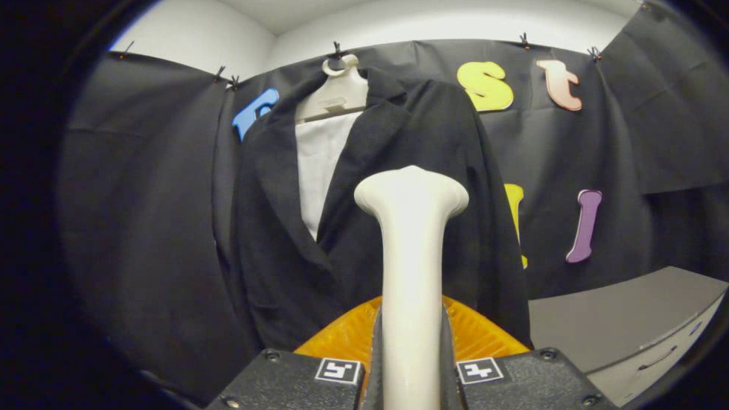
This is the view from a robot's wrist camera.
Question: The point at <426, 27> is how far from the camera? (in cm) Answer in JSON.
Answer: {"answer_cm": 75.4}

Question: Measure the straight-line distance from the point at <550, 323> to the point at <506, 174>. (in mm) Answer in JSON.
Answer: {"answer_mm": 508}

